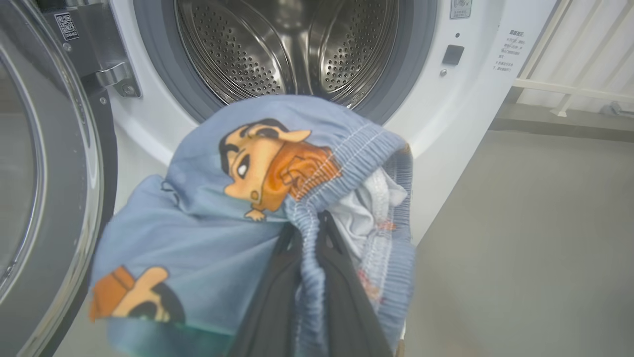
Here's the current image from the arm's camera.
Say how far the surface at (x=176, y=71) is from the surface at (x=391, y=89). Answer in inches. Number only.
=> 10.1
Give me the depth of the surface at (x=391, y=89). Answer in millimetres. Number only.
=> 313
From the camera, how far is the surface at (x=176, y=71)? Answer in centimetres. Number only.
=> 27.1
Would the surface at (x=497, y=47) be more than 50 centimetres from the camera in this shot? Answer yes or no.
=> No.
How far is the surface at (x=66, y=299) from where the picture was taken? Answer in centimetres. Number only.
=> 14.4
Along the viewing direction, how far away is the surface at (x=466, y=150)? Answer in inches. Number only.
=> 14.4
